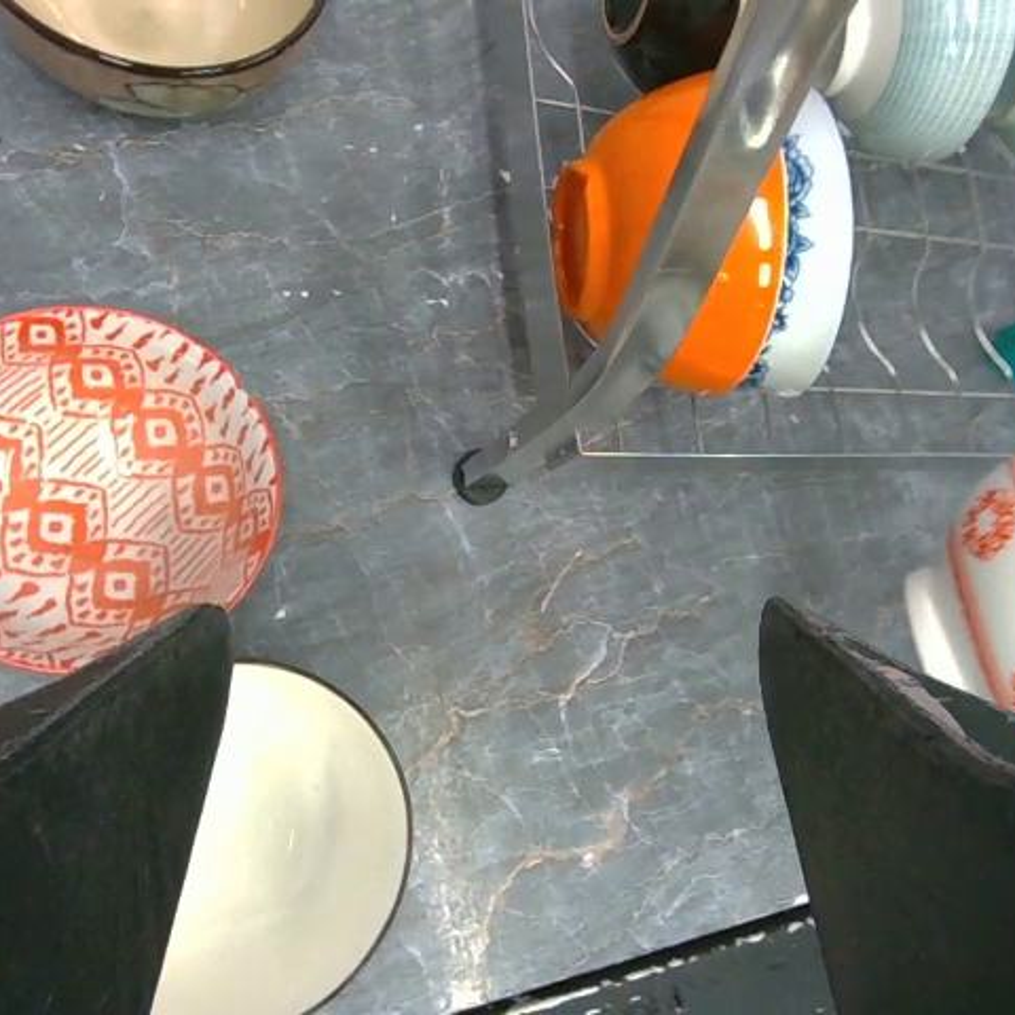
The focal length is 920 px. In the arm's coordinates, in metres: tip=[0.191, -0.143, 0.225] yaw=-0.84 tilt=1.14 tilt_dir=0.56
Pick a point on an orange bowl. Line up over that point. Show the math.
Orange bowl: pixel (616, 180)
Spot straight below the gripper: (322, 674)
Error right in the picture: about 0.082 m
Error up in the picture: about 0.162 m
Picture right, in the arm's axes = (cos(yaw), sin(yaw)) = (cos(-0.84), sin(-0.84)) = (0.667, -0.745)
Picture up, in the arm's axes = (-sin(yaw), cos(yaw)) = (0.745, 0.667)
Move = error right * picture right + error up * picture up = 0.082 * (0.667, -0.745) + 0.162 * (0.745, 0.667) = (0.175, 0.047) m
New position = tip + move = (0.191, -0.143) + (0.175, 0.047) = (0.366, -0.096) m
Distance to move = sqrt(0.175^2 + 0.047^2) = 0.181 m
Lined up already (within 0.02 m)? 0.181 >= 0.02, so no
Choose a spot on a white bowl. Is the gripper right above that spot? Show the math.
White bowl: pixel (1013, 607)
Spot straight below the gripper: (322, 674)
Error right in the picture: about 0.187 m
Error up in the picture: about 0.017 m
Picture right, in the arm's axes = (cos(yaw), sin(yaw)) = (cos(-0.84), sin(-0.84)) = (0.667, -0.745)
Picture up, in the arm's axes = (-sin(yaw), cos(yaw)) = (0.745, 0.667)
Move = error right * picture right + error up * picture up = 0.187 * (0.667, -0.745) + 0.017 * (0.745, 0.667) = (0.137, -0.128) m
New position = tip + move = (0.191, -0.143) + (0.137, -0.128) = (0.328, -0.271) m
Distance to move = sqrt(0.137^2 + (-0.128)^2) = 0.187 m
Lined up (within 0.02 m)? 0.187 >= 0.02, so no
